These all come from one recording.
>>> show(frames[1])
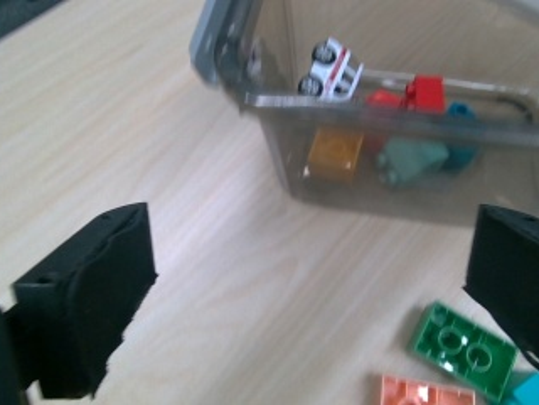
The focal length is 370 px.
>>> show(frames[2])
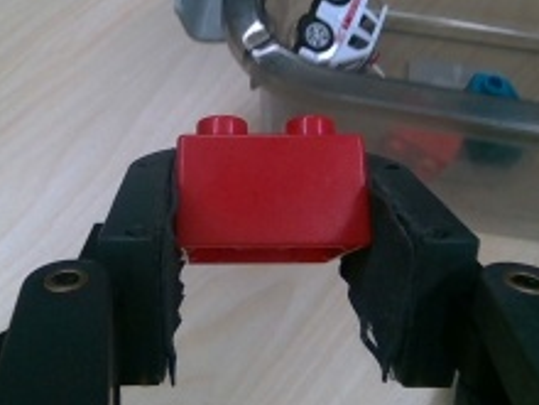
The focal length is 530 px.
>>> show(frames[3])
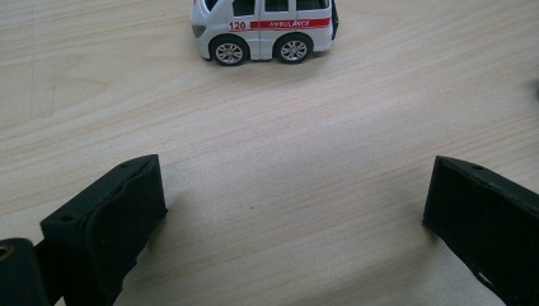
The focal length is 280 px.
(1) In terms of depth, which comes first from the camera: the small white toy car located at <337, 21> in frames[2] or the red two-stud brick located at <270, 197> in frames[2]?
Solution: the red two-stud brick
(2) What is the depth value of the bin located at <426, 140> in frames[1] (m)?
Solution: roughly 0.137m
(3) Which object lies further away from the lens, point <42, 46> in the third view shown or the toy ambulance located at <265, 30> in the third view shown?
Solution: point <42, 46> in the third view shown
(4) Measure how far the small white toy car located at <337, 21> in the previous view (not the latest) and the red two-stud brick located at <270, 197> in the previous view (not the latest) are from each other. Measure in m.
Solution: roughly 0.190m
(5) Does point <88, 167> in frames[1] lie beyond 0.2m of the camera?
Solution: yes
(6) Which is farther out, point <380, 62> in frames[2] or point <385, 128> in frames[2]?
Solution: point <380, 62> in frames[2]
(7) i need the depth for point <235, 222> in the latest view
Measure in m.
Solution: roughly 0.095m
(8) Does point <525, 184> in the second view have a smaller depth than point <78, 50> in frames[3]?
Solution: no
